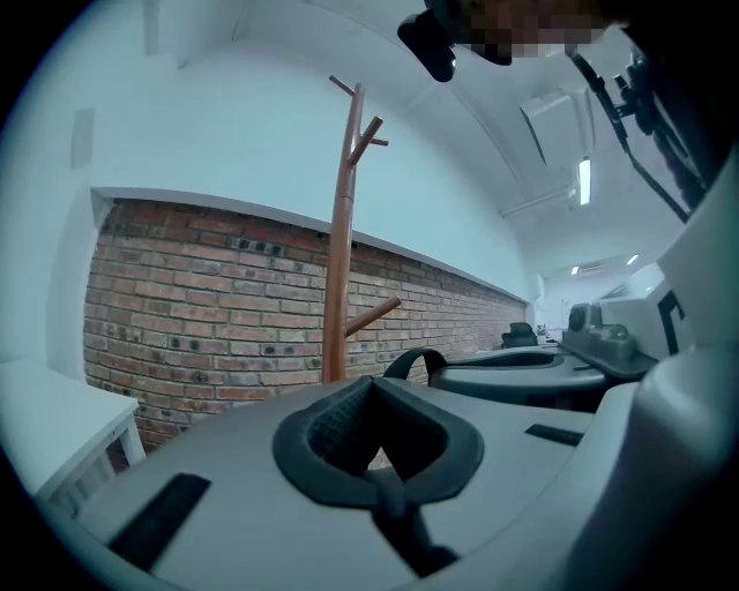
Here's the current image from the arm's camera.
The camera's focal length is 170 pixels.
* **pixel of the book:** Can't see any book.
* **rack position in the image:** column 340, row 253
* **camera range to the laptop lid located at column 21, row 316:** Not in view.
